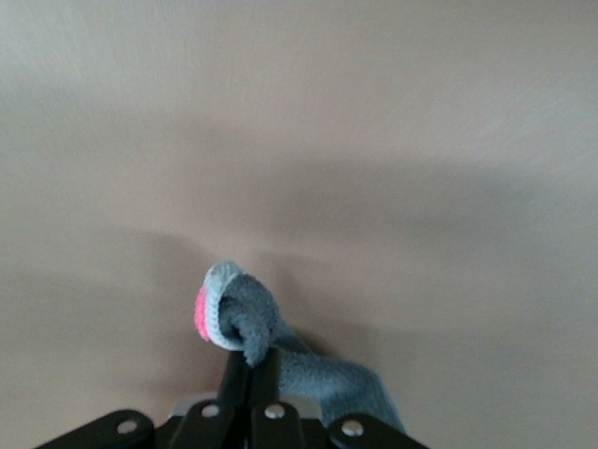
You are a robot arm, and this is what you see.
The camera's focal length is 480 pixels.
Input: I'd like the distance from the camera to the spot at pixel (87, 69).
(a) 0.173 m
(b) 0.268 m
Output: (a) 0.173 m
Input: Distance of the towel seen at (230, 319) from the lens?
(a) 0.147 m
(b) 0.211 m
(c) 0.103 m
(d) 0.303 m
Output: (a) 0.147 m
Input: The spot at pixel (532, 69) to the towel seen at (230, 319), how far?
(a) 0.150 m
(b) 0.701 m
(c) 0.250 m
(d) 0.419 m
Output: (a) 0.150 m
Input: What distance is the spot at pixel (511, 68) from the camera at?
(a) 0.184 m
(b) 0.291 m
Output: (a) 0.184 m
